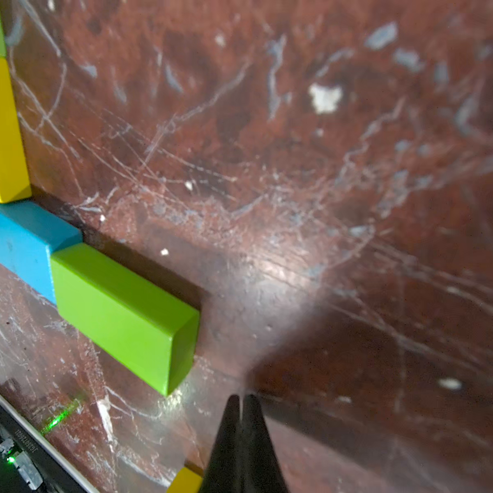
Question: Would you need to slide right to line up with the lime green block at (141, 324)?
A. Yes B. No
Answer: B. No

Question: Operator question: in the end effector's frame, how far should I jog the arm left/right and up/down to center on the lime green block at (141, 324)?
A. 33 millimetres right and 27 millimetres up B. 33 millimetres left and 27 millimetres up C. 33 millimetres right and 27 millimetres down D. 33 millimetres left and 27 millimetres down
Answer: B. 33 millimetres left and 27 millimetres up

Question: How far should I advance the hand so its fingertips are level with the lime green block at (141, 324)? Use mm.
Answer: 7 millimetres

